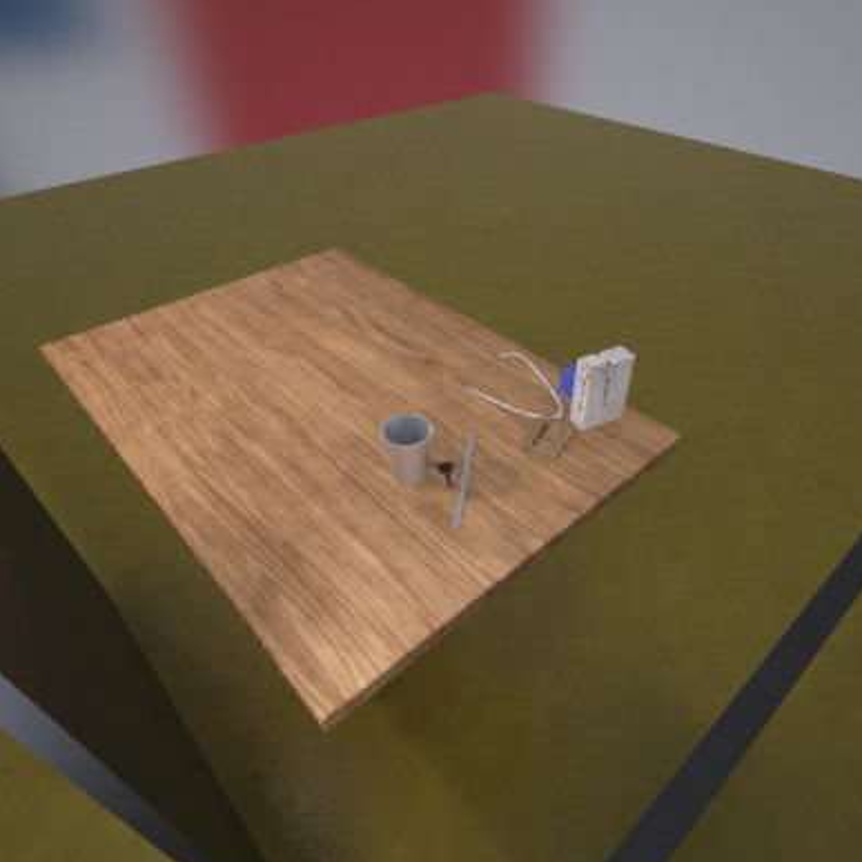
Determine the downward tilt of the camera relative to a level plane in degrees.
39
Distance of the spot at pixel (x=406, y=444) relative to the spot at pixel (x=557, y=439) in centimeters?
24.8
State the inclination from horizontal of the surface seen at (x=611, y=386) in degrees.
90
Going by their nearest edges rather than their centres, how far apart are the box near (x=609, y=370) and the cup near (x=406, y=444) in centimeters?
25.9
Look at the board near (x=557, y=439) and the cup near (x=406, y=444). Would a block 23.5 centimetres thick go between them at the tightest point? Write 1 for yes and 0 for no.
0
